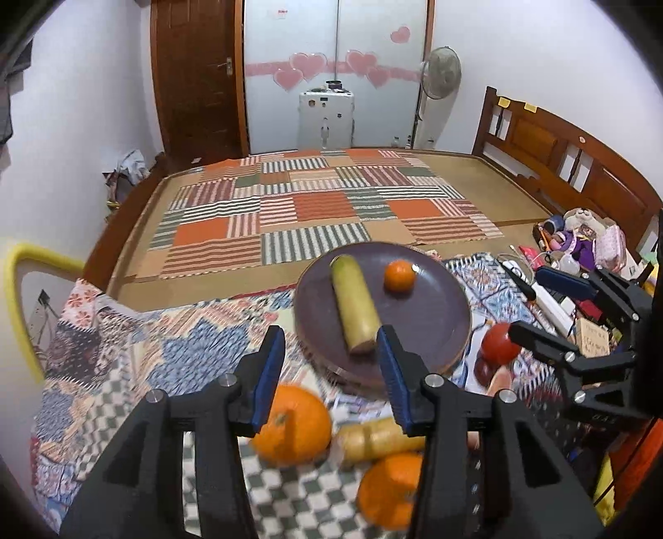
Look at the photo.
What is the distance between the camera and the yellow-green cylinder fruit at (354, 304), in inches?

9 inches

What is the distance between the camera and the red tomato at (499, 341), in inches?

8 inches

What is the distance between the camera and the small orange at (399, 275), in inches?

11 inches

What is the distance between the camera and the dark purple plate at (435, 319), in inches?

10 inches

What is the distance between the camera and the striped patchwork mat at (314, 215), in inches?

30 inches

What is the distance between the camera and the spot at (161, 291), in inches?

21 inches

